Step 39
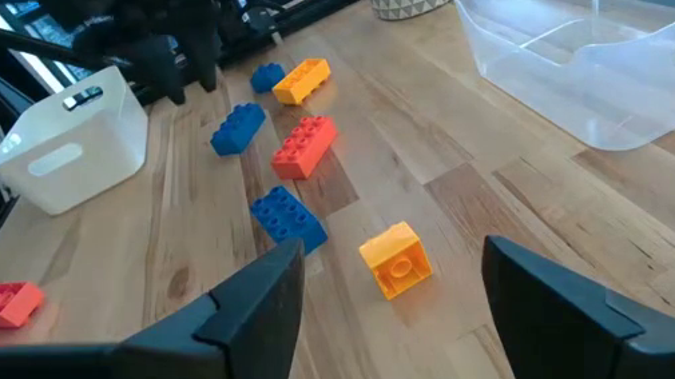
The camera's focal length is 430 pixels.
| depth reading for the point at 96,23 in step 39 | 37.9 centimeters |
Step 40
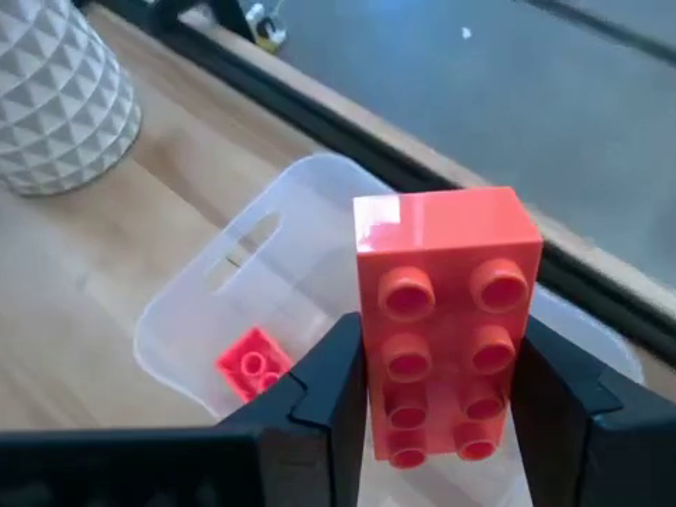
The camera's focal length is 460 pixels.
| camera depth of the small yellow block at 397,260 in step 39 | 24.4 centimeters |
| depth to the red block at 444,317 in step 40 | 8.3 centimeters |
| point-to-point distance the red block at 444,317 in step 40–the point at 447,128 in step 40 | 138.0 centimeters |
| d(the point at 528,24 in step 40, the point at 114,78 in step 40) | 155.9 centimeters |
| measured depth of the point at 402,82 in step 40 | 148.0 centimeters |
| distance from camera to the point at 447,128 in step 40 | 136.7 centimeters |
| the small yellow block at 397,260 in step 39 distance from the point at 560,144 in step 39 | 15.3 centimeters |
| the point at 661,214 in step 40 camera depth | 113.2 centimeters |
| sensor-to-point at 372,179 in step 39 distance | 34.9 centimeters |
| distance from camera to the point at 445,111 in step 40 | 139.5 centimeters |
